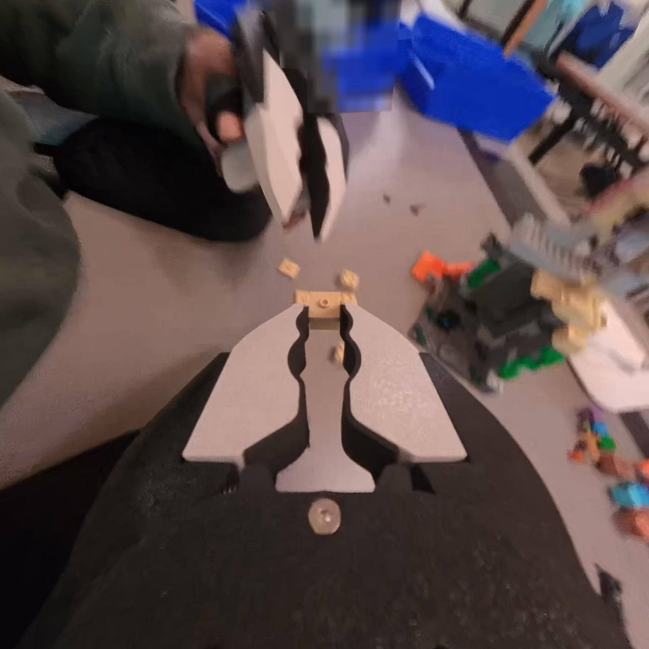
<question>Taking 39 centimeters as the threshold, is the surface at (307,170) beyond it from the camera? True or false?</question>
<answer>false</answer>
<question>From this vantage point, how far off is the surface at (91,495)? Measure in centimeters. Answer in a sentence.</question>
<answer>The surface at (91,495) sits 13.4 centimeters from the camera.</answer>
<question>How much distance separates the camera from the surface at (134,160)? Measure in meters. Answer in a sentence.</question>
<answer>From where the picture was taken, the surface at (134,160) is about 0.243 meters away.</answer>
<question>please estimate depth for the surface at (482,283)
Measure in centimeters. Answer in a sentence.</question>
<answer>Seen from the camera, the surface at (482,283) lies at a depth of 29.3 centimeters.</answer>
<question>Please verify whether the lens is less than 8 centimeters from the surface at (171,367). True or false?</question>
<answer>false</answer>
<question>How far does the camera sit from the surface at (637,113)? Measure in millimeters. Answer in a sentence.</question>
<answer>The surface at (637,113) lies at roughly 1381 millimeters from the camera.</answer>
